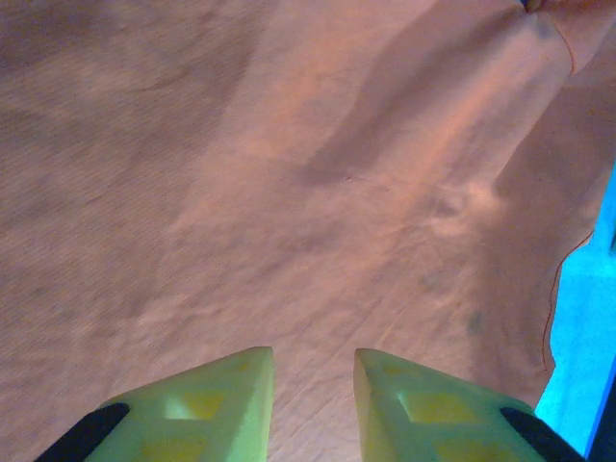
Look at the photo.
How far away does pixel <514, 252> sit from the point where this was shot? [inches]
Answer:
12.9 in
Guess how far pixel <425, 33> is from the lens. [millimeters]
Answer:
215 mm
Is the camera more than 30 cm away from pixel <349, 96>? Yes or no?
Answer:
No
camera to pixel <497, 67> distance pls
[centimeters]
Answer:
25.7 cm
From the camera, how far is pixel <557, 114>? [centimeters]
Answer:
31.9 cm
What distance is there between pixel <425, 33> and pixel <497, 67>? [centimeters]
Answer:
7.6 cm
